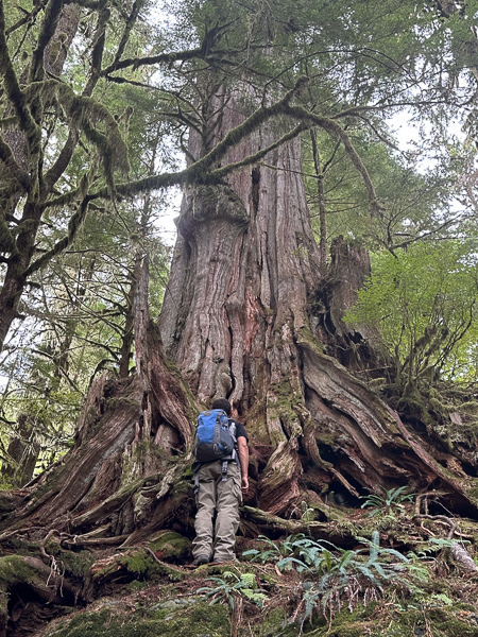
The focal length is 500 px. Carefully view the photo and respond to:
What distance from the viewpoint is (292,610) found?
252cm

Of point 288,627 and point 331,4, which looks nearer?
point 288,627

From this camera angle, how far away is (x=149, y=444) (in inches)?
182

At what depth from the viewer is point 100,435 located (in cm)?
479

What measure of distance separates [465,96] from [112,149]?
17.7ft

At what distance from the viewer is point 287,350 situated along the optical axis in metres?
5.92

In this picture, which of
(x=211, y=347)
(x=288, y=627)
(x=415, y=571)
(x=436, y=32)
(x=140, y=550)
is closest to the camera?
(x=288, y=627)

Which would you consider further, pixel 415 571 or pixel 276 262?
pixel 276 262

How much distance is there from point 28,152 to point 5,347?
10.1 feet

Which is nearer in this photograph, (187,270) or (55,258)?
(55,258)

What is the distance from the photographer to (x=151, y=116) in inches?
335

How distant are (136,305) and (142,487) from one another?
5.58ft

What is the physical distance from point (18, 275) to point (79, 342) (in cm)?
551

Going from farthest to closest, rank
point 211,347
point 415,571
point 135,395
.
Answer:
1. point 211,347
2. point 135,395
3. point 415,571

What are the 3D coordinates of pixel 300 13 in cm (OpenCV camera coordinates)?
(80, -399, 656)

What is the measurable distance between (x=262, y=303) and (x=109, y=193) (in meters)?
2.68

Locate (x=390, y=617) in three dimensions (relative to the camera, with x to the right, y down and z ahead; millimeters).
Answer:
(674, 1332, 2236)

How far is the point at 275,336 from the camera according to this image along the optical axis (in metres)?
6.23

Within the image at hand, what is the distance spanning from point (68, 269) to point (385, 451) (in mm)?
5978

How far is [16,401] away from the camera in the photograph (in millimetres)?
7156

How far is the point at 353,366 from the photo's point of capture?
247 inches

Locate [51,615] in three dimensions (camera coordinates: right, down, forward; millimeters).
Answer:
(-1173, 1857, 3141)

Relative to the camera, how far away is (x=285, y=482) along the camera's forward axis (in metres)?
4.29
